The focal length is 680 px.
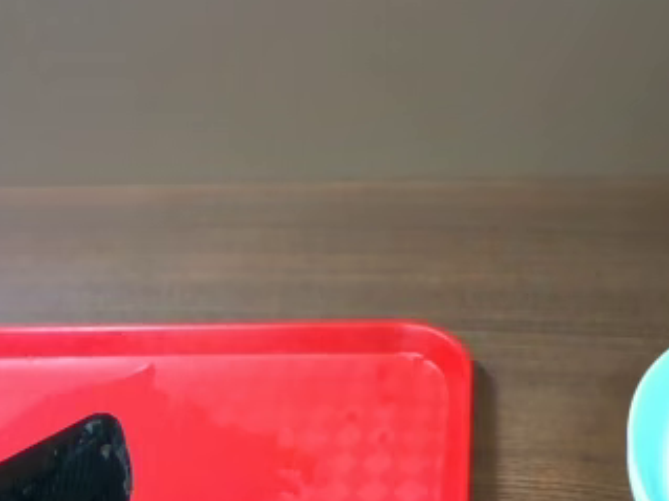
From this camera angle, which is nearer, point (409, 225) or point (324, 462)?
point (324, 462)

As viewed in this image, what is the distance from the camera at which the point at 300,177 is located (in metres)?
0.662

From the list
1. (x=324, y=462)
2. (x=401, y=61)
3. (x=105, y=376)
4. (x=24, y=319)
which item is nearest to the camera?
(x=324, y=462)

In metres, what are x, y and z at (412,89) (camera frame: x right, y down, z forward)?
(0.069, -0.143, 0.590)

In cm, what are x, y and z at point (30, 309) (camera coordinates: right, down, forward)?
(-20.9, 4.0, 52.5)

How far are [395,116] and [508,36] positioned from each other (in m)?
0.124

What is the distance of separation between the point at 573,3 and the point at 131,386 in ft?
1.396

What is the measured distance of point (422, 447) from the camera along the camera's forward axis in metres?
0.341

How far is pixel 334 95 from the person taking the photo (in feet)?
2.007

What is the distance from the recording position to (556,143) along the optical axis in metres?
0.580

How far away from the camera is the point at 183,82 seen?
0.644 metres

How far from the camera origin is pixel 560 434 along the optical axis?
333 mm

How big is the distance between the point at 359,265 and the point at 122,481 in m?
0.409

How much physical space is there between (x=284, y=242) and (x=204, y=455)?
22.6 cm

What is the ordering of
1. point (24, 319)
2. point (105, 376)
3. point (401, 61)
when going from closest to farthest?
point (105, 376) < point (24, 319) < point (401, 61)

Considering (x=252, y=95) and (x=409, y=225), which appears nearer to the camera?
(x=409, y=225)

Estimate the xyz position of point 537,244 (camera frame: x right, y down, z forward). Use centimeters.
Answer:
(15.4, -0.4, 49.8)

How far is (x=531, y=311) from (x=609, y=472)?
135 millimetres

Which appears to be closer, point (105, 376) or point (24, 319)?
point (105, 376)

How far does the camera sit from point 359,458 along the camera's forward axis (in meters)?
0.344

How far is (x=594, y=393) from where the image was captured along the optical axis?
355 millimetres

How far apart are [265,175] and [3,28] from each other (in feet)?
0.879

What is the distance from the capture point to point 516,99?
57.0cm
